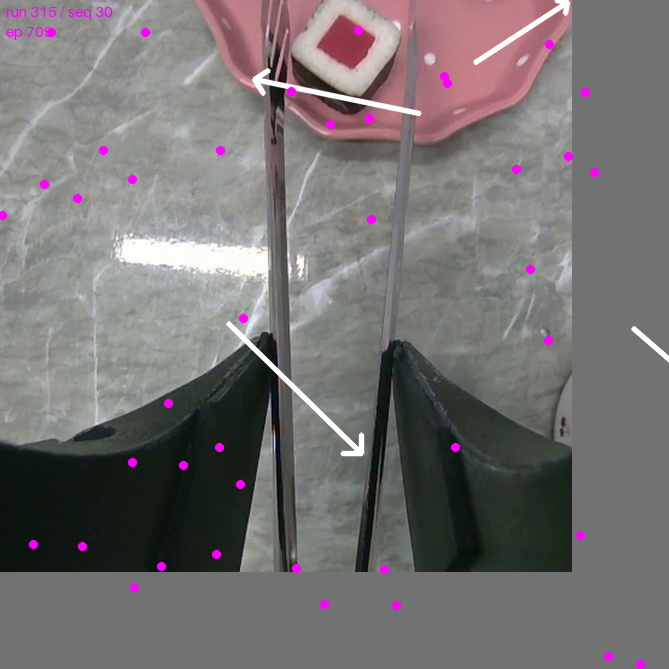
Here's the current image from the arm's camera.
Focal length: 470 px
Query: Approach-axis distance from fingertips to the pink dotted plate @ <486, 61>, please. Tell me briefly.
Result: The pink dotted plate @ <486, 61>: 17.2 centimetres.
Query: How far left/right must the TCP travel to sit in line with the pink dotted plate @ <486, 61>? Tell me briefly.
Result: Should be 7.5 centimetres to the right.
